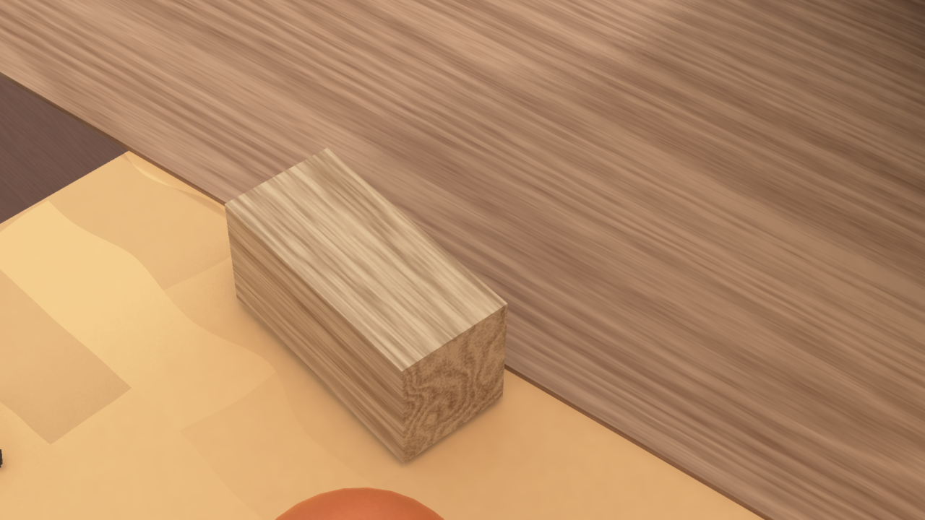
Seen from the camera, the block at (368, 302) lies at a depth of 0.400 m.
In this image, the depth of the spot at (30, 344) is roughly 0.441 m.
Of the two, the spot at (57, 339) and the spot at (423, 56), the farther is the spot at (423, 56).
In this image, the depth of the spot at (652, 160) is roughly 0.491 m.
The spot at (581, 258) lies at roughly 0.463 m from the camera.
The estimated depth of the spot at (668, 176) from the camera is 0.486 m.
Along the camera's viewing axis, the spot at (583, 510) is 0.406 m out.
